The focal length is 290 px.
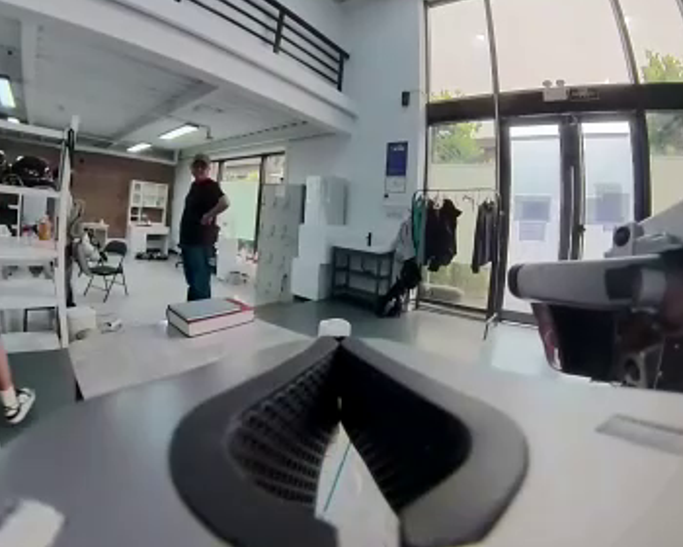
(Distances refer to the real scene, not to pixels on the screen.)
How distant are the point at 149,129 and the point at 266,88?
2781mm

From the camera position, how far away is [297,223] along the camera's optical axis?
3991 mm

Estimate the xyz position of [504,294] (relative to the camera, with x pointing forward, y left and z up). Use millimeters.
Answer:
(3317, -1905, -309)

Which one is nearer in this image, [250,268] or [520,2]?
[520,2]

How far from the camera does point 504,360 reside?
2.47 m

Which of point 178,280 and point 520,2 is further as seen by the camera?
point 178,280

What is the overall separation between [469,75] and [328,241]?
2.89 meters

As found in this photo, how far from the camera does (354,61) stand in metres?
3.61

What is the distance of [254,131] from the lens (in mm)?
4677

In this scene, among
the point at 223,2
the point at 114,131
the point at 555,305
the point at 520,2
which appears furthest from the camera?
the point at 114,131

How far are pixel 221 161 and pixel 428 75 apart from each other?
4478 mm

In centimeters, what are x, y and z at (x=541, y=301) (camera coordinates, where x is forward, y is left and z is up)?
(17.8, -13.0, -2.4)

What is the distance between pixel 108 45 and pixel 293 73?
6.227ft

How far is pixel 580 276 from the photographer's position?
16.0 cm

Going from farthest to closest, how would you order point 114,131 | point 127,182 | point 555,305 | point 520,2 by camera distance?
point 127,182 → point 114,131 → point 520,2 → point 555,305

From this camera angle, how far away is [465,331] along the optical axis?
3.13 metres

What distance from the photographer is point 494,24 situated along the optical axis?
2.68 metres

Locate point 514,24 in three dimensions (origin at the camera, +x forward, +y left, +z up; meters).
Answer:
(2.555, -2.291, 3.005)

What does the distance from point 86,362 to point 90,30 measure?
2.26m

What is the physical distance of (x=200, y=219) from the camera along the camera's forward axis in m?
2.52

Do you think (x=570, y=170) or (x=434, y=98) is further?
(x=434, y=98)

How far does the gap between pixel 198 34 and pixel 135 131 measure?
323.4cm

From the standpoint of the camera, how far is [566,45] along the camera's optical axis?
2303 mm
